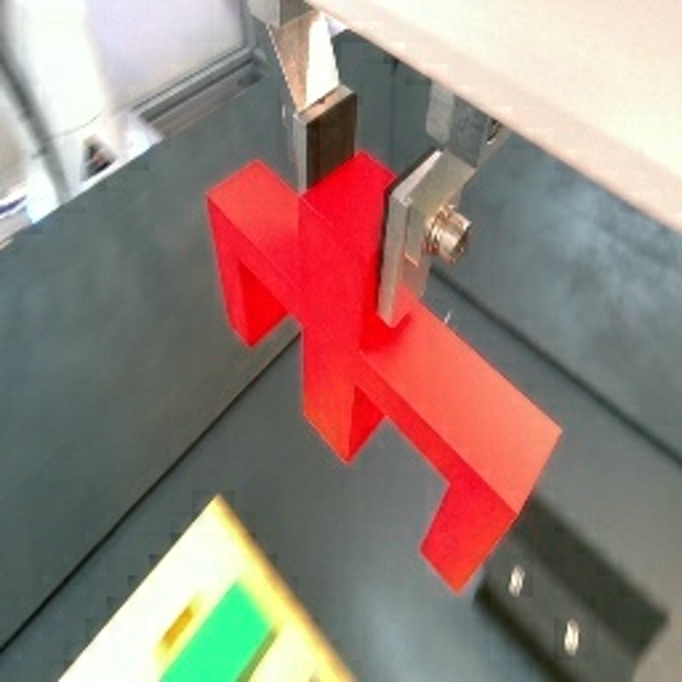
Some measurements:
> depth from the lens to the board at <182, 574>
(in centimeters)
32.4 centimeters
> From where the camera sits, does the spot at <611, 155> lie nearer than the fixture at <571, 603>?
yes
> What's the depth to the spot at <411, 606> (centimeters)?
36.3 centimeters
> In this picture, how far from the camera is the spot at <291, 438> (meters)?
0.442 meters
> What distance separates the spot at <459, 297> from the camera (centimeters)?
53.8 centimeters
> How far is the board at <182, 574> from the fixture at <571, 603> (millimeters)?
326 millimeters
